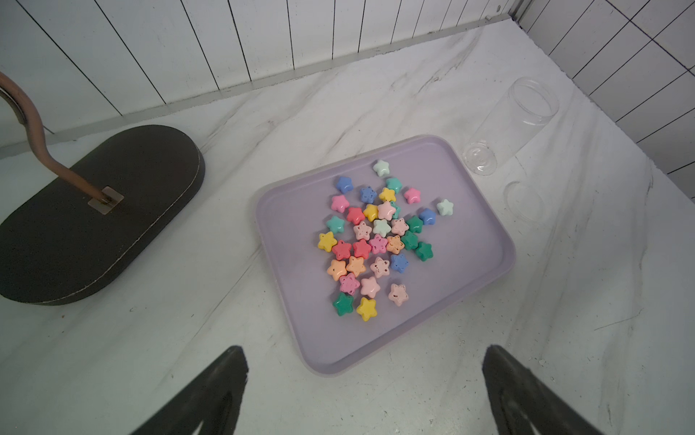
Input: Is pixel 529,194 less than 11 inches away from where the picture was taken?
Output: no
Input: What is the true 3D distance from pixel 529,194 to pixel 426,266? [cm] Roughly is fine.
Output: About 23 centimeters.
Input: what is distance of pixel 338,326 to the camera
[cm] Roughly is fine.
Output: 27 centimeters from the camera.
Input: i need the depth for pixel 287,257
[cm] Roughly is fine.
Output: About 29 centimeters.
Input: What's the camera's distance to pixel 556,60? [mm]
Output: Depth: 598 millimeters.
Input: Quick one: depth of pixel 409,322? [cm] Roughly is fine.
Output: I'd estimate 28 centimeters.
